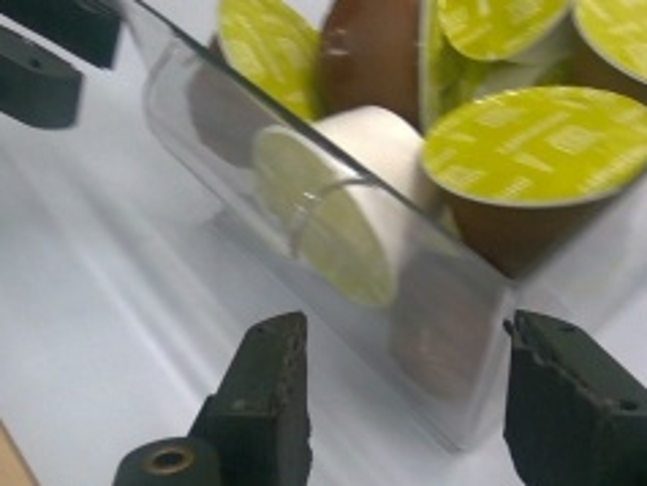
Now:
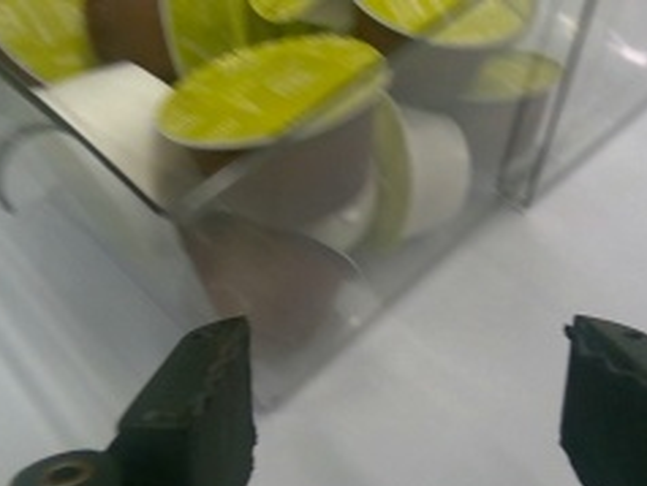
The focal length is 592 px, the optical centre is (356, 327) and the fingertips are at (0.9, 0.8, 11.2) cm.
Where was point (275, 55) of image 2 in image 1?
[529, 104]
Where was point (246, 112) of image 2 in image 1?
[533, 169]
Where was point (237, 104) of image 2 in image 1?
[519, 159]
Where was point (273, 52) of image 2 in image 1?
[521, 100]
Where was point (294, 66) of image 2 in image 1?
[561, 119]
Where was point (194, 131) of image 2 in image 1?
[483, 188]
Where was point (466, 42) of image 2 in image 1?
out of view
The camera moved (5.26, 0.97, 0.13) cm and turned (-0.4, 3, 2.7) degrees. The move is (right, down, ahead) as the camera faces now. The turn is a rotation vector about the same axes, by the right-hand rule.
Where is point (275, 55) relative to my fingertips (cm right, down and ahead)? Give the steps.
In image 1: (529, 104)
Lens distortion: small
Corrected for the turn = (529, 104) rotated by (0.4, -3, -2.7) degrees = (486, 95)
Shift in x = 486 − 275 = 211 px
Pixels from centre = 486 − 356 = 130 px
Depth = (focal length × move right − pixels from centre × move ahead) ÷ shift = (592 × 5.26 − 130 × 0.13) ÷ 211 = (3113.92 − 16.9) ÷ 211 = 3097.02 ÷ 211 = 14.7 cm
Right of the camera = (x − centre x) × depth ÷ focal length = (275 − 356) × 14.7 ÷ 592 = -2.0 cm
Down from the camera = (y − centre y) × depth ÷ focal length = (55 − 327) × 14.7 ÷ 592 = -6.8 cm
From the fingertips = (right, down, depth) − fingertips = (-2.0, -6.8, 14.7) − (0.9, 0.8, 11.2) = (-2.9, -7.6, 3.5) cm
Between the fingers? no
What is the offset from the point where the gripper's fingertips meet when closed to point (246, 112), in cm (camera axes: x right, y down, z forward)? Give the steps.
In image 1: (533, 169)
Lens distortion: small
Corrected for the turn = (533, 169) rotated by (0.4, -3, -2.7) degrees = (492, 159)
Shift in x = 492 − 246 = 246 px
Pixels from centre = 492 − 356 = 136 px
Depth = (focal length × move right − pixels from centre × move ahead) ÷ shift = (592 × 5.26 − 136 × 0.13) ÷ 246 = (3113.92 − 17.68) ÷ 246 = 3096.24 ÷ 246 = 12.6 cm
Right of the camera = (x − centre x) × depth ÷ focal length = (246 − 356) × 12.6 ÷ 592 = -2.3 cm
Down from the camera = (y − centre y) × depth ÷ focal length = (112 − 327) × 12.6 ÷ 592 = -4.6 cm
From the fingertips = (right, down, depth) − fingertips = (-2.3, -4.6, 12.6) − (0.9, 0.8, 11.2) = (-3.2, -5.4, 1.4) cm
Between the fingers? no
